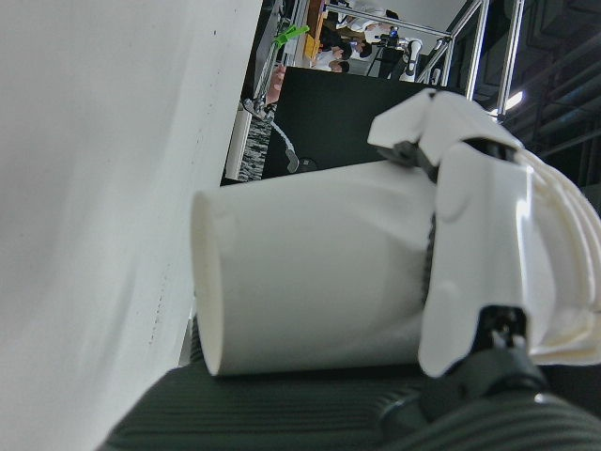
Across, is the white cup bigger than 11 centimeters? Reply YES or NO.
NO.
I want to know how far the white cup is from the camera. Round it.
About 10 centimeters.
